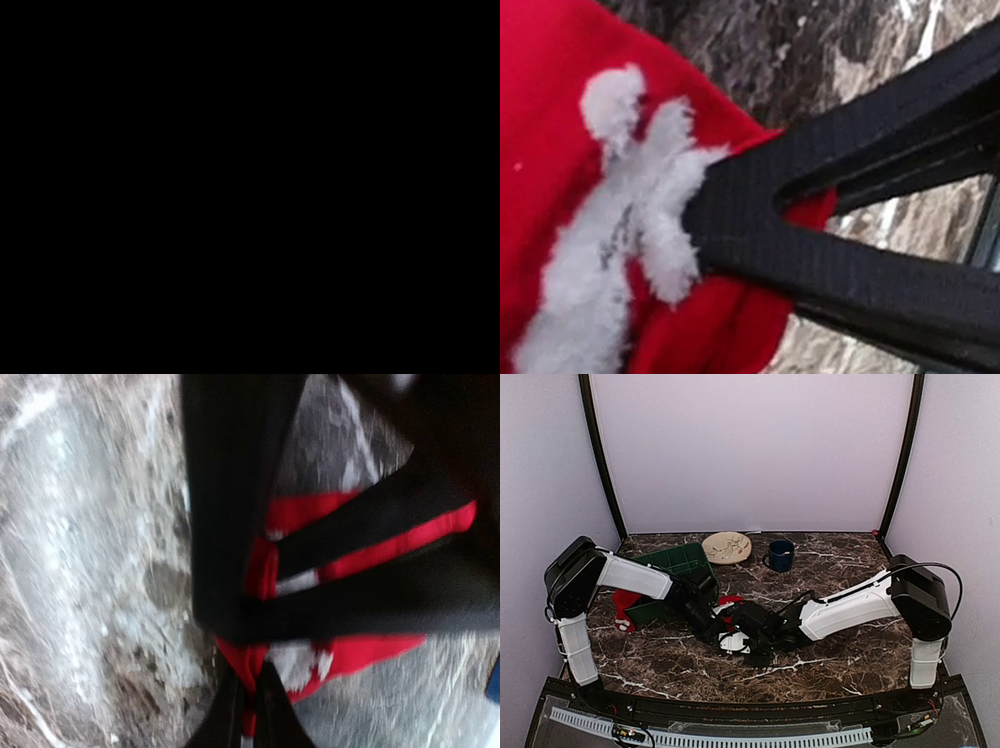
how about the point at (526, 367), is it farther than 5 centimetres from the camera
yes
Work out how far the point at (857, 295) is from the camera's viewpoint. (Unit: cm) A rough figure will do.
8 centimetres
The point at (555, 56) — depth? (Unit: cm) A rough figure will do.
8 centimetres
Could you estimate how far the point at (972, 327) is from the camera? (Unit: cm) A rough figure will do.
7 centimetres
